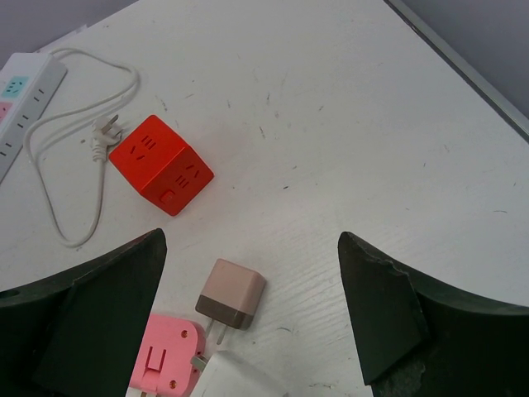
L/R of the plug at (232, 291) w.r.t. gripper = left
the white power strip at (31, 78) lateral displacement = 30.4cm left
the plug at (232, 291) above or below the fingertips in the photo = below
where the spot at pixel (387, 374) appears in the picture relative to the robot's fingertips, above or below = below
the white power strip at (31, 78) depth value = 42.3cm
